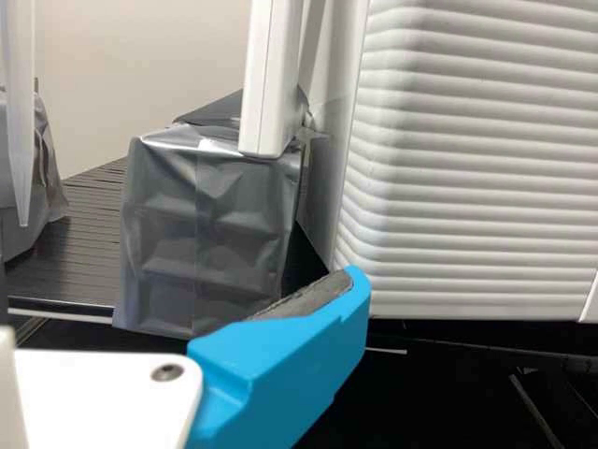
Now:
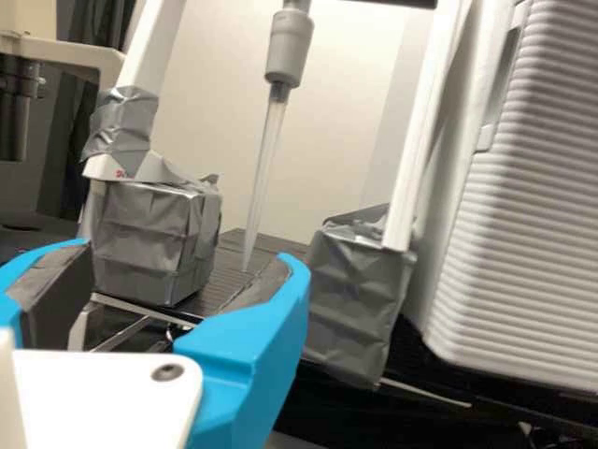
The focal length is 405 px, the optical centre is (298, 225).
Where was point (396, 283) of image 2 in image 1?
[276, 209]
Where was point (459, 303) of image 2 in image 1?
[370, 228]
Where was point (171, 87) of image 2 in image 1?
out of view
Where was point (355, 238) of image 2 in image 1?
[198, 145]
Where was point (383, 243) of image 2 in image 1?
[240, 147]
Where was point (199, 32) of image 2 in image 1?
out of view
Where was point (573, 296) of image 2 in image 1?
[545, 190]
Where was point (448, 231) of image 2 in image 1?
[350, 112]
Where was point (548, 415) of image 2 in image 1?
[508, 349]
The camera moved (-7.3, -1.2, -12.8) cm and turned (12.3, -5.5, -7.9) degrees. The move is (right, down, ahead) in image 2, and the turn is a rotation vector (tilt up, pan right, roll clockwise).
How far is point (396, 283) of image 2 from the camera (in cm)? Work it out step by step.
Match in image 1: (276, 209)
Lens distortion: small
Corrected for the turn = (276, 209) rotated by (-12.3, 5.5, 7.9) degrees = (311, 296)
Disparity in x = 311 - 396 = -85 px
Pixels from centre = 311 - 298 = 13 px
Depth = (focal length * move right - pixels from centre * move ahead) / disparity = (405 * (-7.3) - 13 * (-12.8)) / (-85) = (-2956.5 - (-166.4)) / (-85) = -2790.1 / (-85) = 32.8 cm
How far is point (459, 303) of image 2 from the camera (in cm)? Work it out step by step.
Match in image 1: (370, 228)
Lens distortion: small
Corrected for the turn = (370, 228) rotated by (-12.3, 5.5, 7.9) degrees = (406, 331)
Disparity in x = 406 - 459 = -53 px
Pixels from centre = 406 - 298 = 108 px
Depth = (focal length * move right - pixels from centre * move ahead) / disparity = (405 * (-7.3) - 108 * (-12.8)) / (-53) = (-2956.5 - (-1382.4)) / (-53) = -1574.1 / (-53) = 29.7 cm
